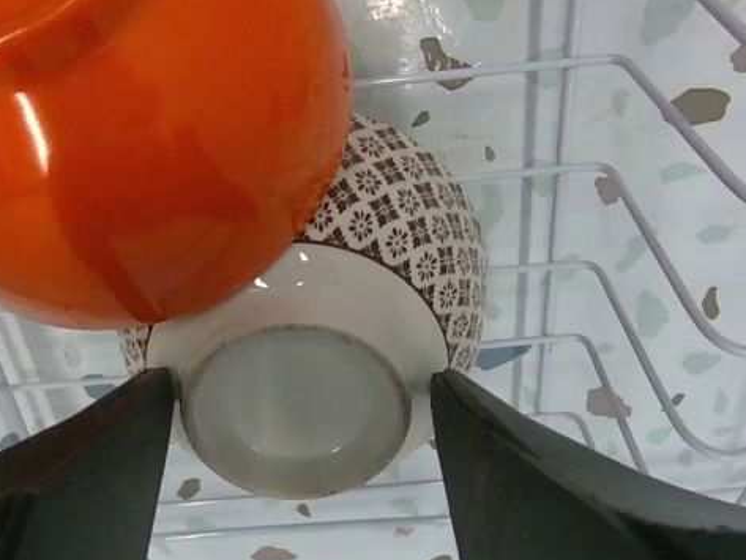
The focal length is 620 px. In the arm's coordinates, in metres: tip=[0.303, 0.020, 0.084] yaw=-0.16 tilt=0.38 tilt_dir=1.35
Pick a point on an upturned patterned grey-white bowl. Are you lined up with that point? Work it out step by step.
Upturned patterned grey-white bowl: at (308, 379)
Going straight down, the gripper lands at: (298, 382)
Gap right in the image ≈ 0.002 m
Gap up in the image ≈ 0.005 m
Image right, in the arm's axes = (cos(yaw), sin(yaw)) = (cos(-0.16), sin(-0.16)) = (0.987, -0.159)
Image up, in the arm's axes = (-sin(yaw), cos(yaw)) = (0.159, 0.987)
Move = gap right × image right + gap up × image up = 0.002 × (0.987, -0.159) + 0.005 × (0.159, 0.987) = (0.003, 0.005) m
Target = tip + move = (0.303, 0.020) + (0.003, 0.005) = (0.306, 0.025) m
Distance to move = √(0.003² + 0.005²) = 0.006 m
Lined up (within 0.02 m)? 0.006 < 0.02, so yes
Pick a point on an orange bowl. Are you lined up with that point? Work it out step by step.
Orange bowl: at (87, 109)
Going straight down, the gripper lands at: (298, 382)
Gap right in the image ≈ -0.033 m
Gap up in the image ≈ 0.068 m
Image right, in the arm's axes = (cos(yaw), sin(yaw)) = (cos(-0.16), sin(-0.16)) = (0.987, -0.159)
Image up, in the arm's axes = (-sin(yaw), cos(yaw)) = (0.159, 0.987)
Move = gap right × image right + gap up × image up = -0.033 × (0.987, -0.159) + 0.068 × (0.159, 0.987) = (-0.022, 0.072) m
Target = tip + move = (0.303, 0.020) + (-0.022, 0.072) = (0.281, 0.092) m
Distance to move = √((-0.022)² + 0.072²) = 0.075 m
Lined up (within 0.02 m)? 0.075 ≥ 0.02, so no
